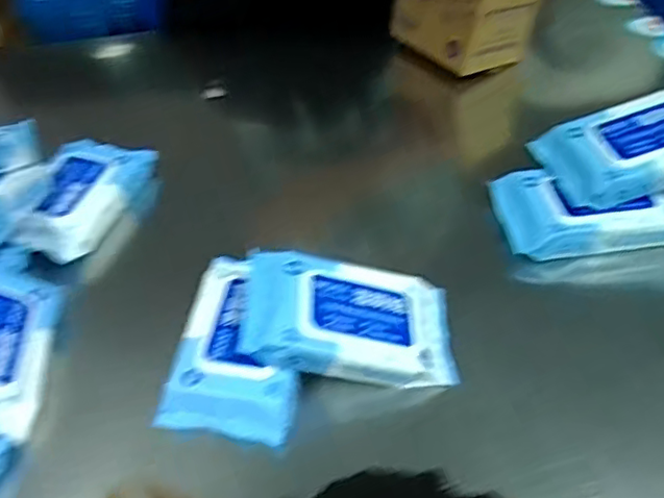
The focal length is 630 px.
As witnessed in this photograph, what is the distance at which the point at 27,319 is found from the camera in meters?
0.56

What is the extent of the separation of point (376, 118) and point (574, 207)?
0.47 metres

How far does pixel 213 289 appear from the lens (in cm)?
58.5

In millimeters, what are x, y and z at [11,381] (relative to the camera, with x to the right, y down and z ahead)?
(-269, 112, 517)

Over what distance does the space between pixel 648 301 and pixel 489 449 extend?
20.0 cm

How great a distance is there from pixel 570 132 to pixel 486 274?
202 mm

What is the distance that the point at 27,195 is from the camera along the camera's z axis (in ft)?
2.11

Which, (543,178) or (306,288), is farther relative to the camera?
(543,178)

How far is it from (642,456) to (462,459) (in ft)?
0.48

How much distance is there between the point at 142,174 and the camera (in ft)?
2.40

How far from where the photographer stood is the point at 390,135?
1030mm

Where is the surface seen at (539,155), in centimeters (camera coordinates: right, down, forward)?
(21.8, -9.8, 67.5)

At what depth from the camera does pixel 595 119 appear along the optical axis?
64.6 cm

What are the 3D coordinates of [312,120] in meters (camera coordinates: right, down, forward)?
(-0.034, -0.218, 1.068)

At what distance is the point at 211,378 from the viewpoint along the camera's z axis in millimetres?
525

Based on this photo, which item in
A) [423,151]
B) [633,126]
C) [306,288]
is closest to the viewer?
[306,288]

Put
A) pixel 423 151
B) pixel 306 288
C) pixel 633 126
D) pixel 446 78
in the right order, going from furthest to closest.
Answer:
1. pixel 423 151
2. pixel 446 78
3. pixel 633 126
4. pixel 306 288

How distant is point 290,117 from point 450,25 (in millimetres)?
354

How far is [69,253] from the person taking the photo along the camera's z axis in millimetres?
647

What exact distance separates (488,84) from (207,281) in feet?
1.60

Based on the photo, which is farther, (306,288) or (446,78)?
(446,78)

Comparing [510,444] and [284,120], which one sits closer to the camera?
[510,444]

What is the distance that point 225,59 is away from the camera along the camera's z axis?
3.386 ft
